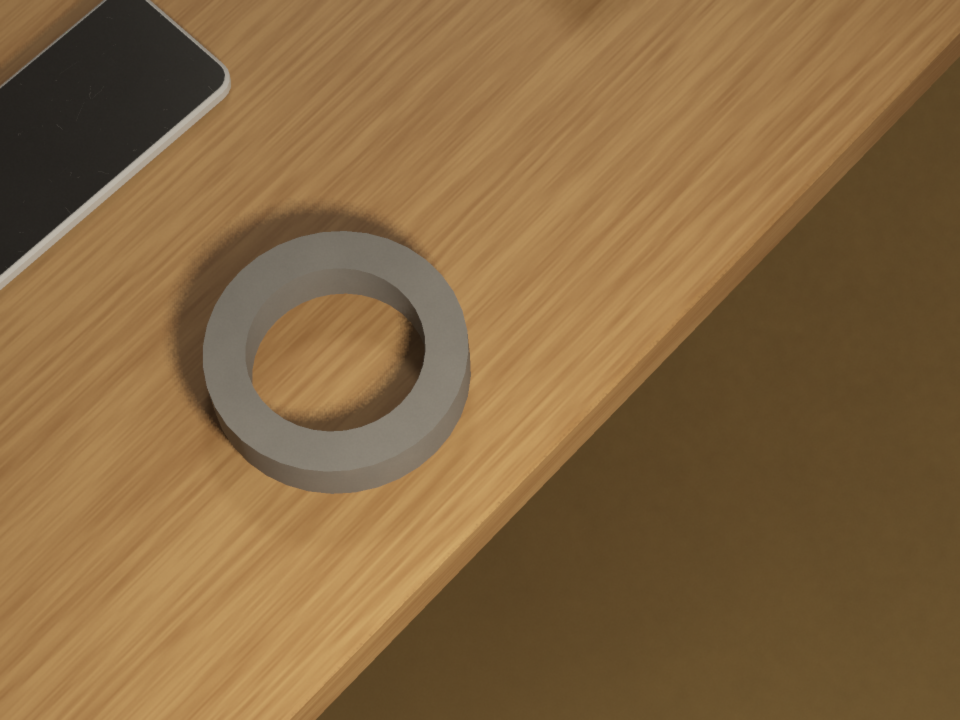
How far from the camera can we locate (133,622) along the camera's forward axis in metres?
1.089

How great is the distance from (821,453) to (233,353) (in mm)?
1028

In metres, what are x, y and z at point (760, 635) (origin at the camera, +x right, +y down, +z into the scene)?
(0.213, 0.209, 2.007)

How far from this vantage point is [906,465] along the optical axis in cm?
206.2

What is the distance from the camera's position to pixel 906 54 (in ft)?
3.902

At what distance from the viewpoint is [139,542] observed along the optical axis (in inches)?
43.47

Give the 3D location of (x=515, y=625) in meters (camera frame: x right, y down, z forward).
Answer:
(0.027, 0.202, 2.019)

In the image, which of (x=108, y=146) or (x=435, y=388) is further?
(x=108, y=146)

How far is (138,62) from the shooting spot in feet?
3.921

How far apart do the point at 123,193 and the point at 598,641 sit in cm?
91.7

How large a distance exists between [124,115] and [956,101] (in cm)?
116.2

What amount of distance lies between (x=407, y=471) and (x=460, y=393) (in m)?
0.040

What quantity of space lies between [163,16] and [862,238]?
104.8 centimetres

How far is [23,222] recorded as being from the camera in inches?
45.76

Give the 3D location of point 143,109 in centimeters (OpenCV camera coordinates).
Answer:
(-15.1, -11.2, 118.4)

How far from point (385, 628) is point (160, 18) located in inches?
12.12

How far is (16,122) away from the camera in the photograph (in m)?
1.184

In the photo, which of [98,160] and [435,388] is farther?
[98,160]

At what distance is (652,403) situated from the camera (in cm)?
209.3

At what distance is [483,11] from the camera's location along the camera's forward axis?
3.965 feet
